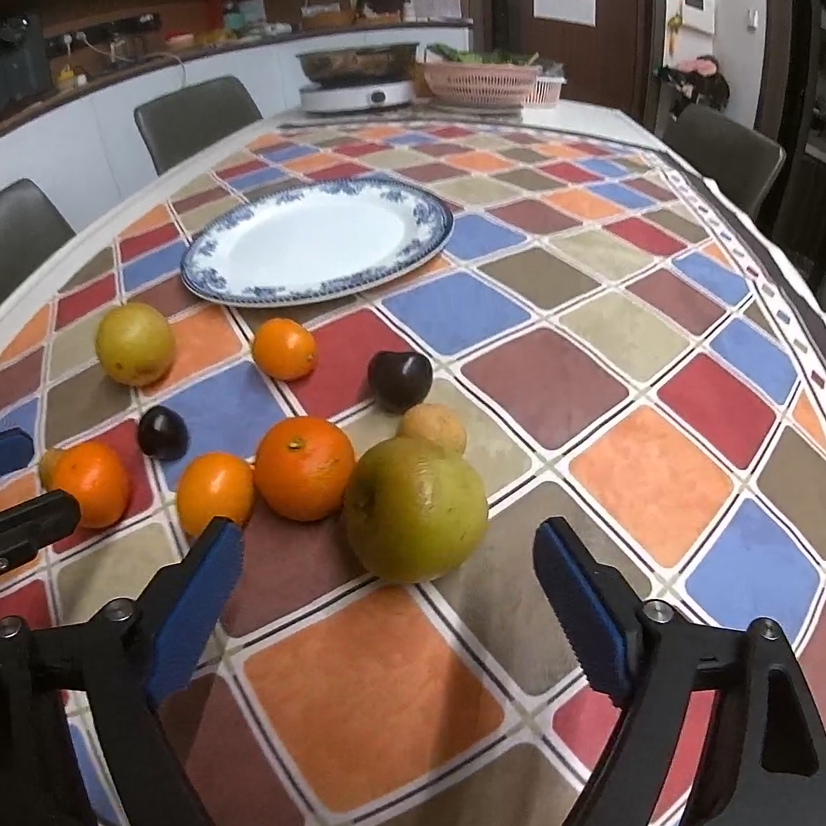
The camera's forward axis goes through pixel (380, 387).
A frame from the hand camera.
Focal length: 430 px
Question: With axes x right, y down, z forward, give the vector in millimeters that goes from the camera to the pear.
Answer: [8, 31, 123]

